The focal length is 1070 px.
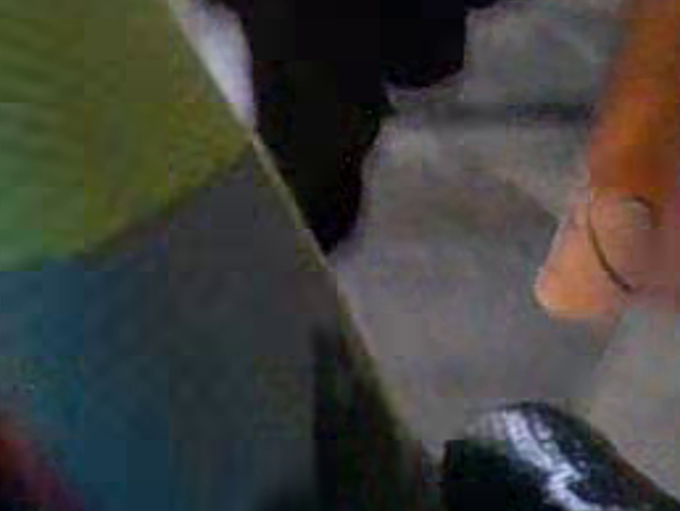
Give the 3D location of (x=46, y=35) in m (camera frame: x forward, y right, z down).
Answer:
(0.066, -0.018, -0.014)

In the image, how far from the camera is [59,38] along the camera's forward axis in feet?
0.22

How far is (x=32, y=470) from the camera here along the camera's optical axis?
7.2cm

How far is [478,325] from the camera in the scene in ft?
3.17

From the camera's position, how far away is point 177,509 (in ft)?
0.24

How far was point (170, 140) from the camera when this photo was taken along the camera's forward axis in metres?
0.07

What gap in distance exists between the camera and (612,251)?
1.726 ft

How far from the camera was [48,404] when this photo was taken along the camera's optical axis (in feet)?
0.23

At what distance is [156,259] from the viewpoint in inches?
2.78

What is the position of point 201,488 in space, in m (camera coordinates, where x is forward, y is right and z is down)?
(0.074, -0.010, 0.016)

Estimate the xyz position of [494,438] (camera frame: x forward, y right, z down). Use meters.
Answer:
(0.086, 0.012, 0.015)

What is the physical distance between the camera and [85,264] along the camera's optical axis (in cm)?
6.8
